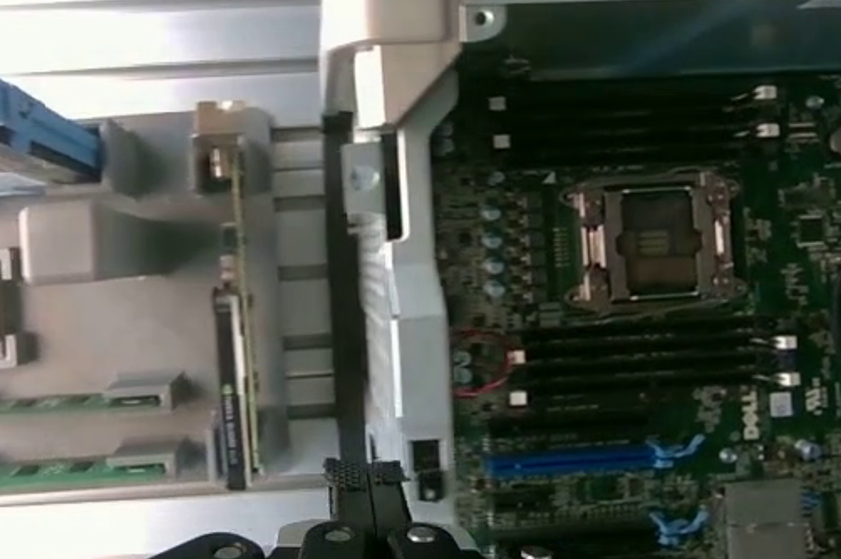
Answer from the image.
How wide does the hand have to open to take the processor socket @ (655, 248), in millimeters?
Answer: Approximately 83 mm.
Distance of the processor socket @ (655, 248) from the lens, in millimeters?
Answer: 362 mm.
